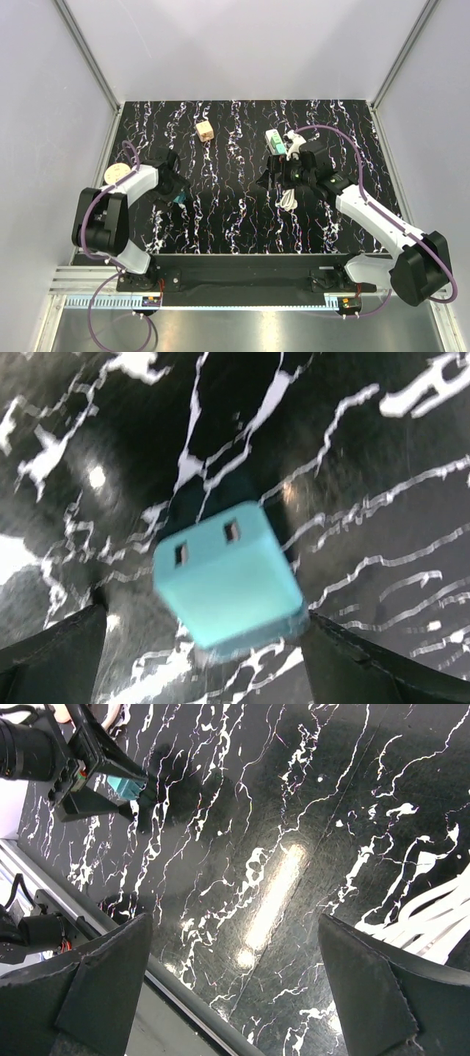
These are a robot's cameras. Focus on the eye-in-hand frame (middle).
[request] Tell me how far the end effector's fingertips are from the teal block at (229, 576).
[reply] 4.1 cm
